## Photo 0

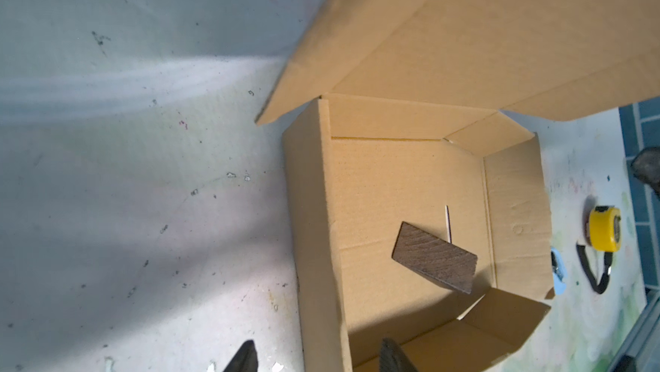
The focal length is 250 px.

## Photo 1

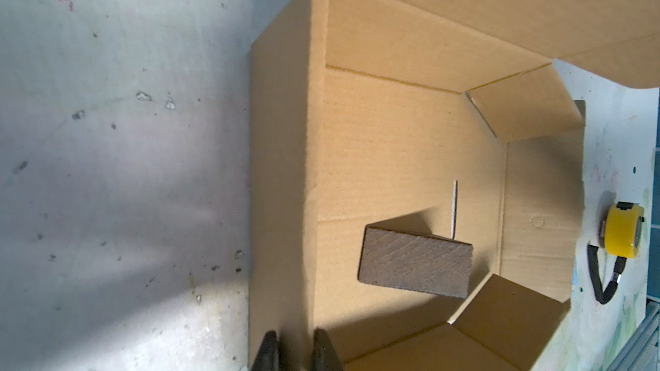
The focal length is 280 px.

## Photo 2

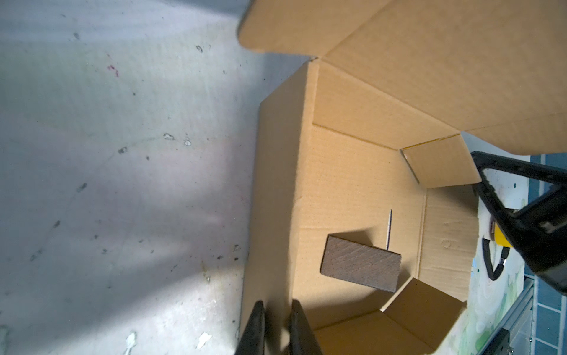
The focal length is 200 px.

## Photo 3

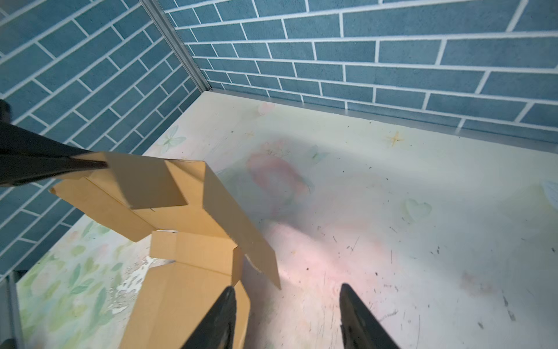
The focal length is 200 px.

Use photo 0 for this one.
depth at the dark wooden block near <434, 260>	201 mm
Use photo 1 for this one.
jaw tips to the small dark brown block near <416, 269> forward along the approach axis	59 mm
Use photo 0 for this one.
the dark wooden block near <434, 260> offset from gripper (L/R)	right 95 mm
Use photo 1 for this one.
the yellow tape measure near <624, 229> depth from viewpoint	314 mm
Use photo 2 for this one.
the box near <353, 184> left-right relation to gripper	right
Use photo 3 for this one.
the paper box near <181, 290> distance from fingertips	265 mm
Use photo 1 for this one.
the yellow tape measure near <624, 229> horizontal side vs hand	right
